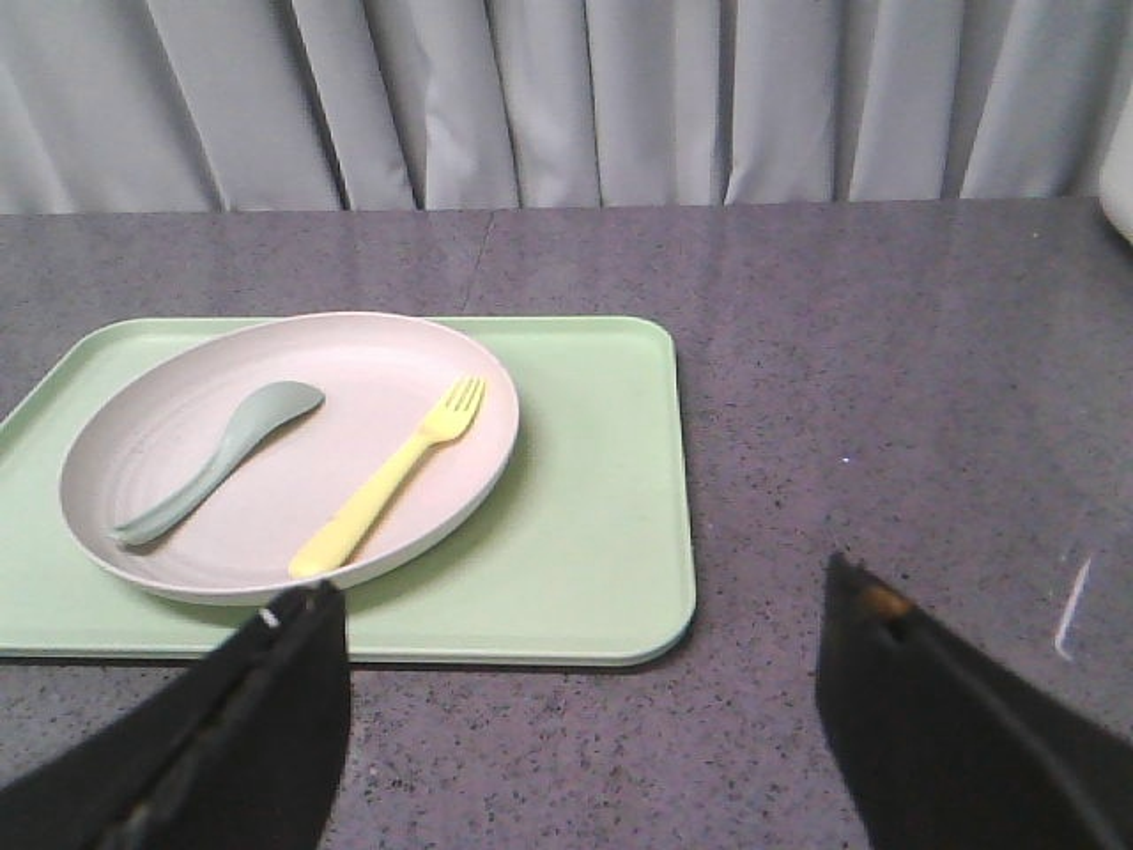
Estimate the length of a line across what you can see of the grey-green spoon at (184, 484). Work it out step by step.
Real size ≈ 12.8 cm
Opposite edges: (117, 541), (304, 383)
Size in the image = √((304 − 117)² + (541 − 383)²) = 245 px
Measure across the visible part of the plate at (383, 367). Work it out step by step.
Real size ≈ 21.5 cm
Opposite edges: (61, 498), (517, 416)
Size in the image = √((517 − 61)² + (498 − 416)²) = 463 px
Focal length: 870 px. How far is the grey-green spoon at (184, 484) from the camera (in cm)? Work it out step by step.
Distance = focal length × real size / size in the image = 870 × 12.8 / 245 = 45.5 cm
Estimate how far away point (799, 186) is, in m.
0.712
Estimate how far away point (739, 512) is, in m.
0.422
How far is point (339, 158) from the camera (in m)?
0.727
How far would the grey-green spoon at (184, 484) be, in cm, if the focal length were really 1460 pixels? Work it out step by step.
Distance = focal length × real size / size in the image = 1460 × 12.8 / 245 = 76.3 cm
